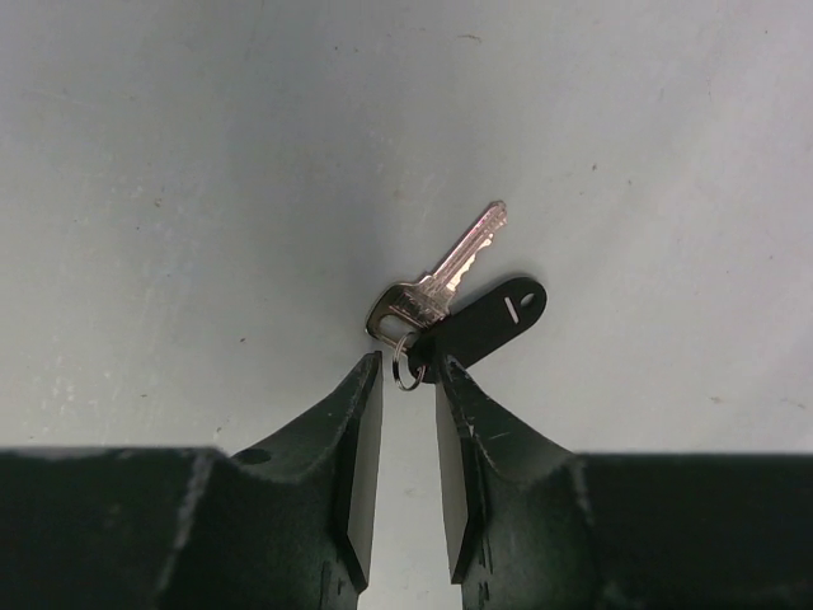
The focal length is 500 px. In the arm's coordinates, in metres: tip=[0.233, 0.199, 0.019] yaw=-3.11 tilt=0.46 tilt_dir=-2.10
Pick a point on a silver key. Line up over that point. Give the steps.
Silver key: at (419, 304)
Spot straight below the gripper: (403, 353)
Error right in the picture ≈ 0.005 m
Error up in the picture ≈ 0.015 m
Picture right, in the arm's axes = (cos(yaw), sin(yaw)) = (cos(-3.11), sin(-3.11)) = (-1.000, -0.032)
Picture up, in the arm's axes = (-sin(yaw), cos(yaw)) = (0.032, -1.000)
Move = error right · picture right + error up · picture up = 0.005 · (-1.000, -0.032) + 0.015 · (0.032, -1.000) = (-0.005, -0.015) m
New position = tip + move = (0.233, 0.199) + (-0.005, -0.015) = (0.228, 0.184) m
Distance to move = √((-0.005)² + (-0.015)²) = 0.016 m
Lined up to begin with (within 0.02 m)? 0.016 < 0.02, so yes
